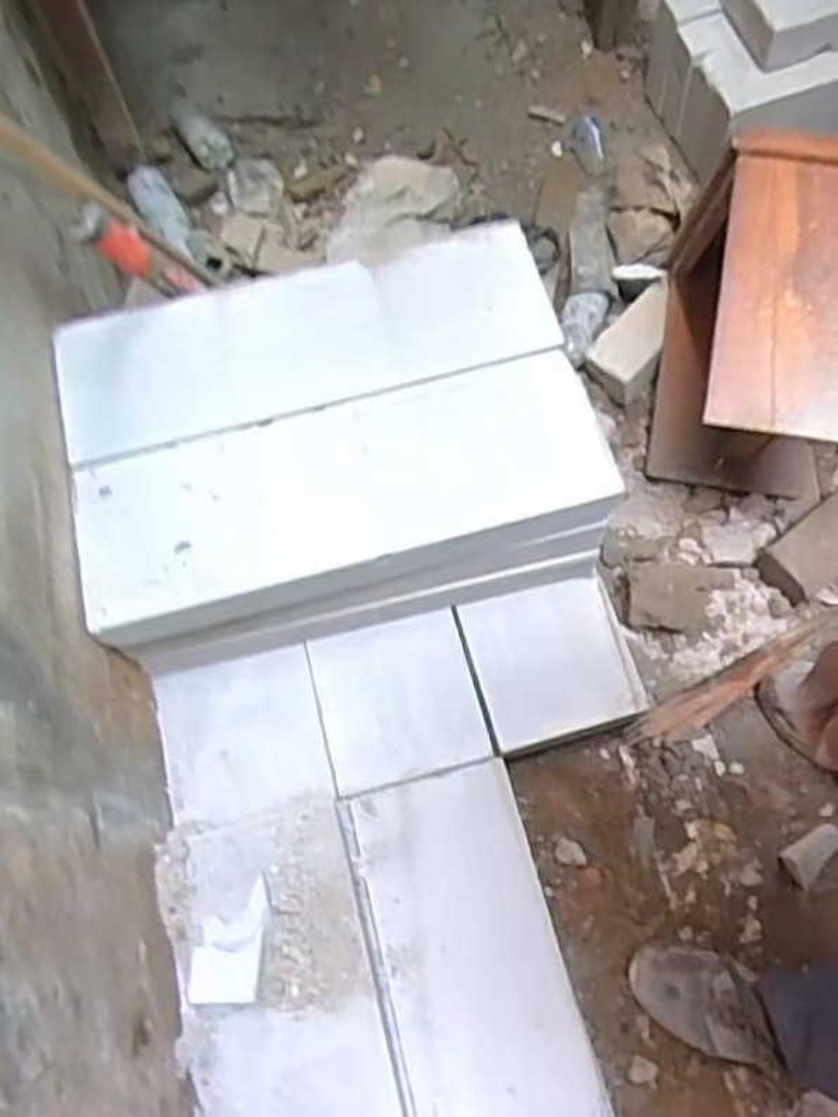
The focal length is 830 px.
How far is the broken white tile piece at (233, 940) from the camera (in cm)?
87.1
